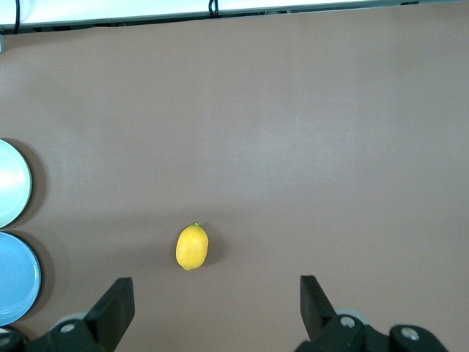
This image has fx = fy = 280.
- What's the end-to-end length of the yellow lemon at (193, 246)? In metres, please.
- Roughly 0.091 metres at its longest.
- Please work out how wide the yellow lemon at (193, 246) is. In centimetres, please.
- Around 6.2 centimetres, I'd say.
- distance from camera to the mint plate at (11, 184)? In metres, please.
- 0.597 metres or so.
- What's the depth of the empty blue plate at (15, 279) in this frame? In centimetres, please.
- That's 60.4 centimetres.
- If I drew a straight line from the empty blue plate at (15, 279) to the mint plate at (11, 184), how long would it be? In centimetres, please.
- About 20.4 centimetres apart.
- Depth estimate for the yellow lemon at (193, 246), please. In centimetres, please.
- Around 53.7 centimetres.
